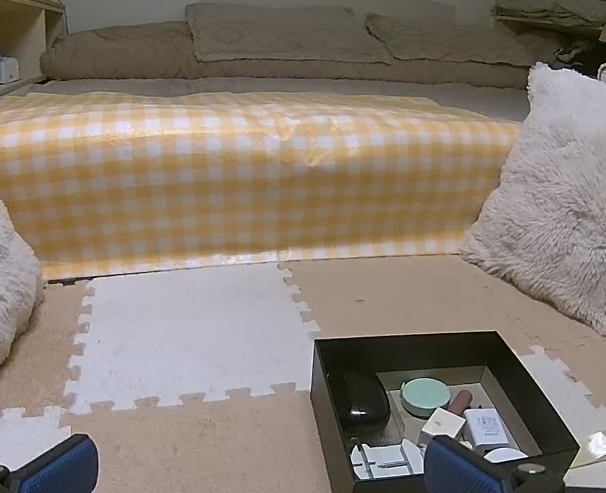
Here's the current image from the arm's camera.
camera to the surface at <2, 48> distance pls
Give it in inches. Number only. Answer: 54.5
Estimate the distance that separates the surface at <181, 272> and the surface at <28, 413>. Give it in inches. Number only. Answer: 13.2
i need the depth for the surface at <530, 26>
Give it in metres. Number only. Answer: 2.031
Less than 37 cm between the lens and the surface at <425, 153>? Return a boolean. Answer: False
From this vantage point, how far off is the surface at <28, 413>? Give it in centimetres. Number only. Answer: 41.8
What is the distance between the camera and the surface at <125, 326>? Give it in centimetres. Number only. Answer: 57.8
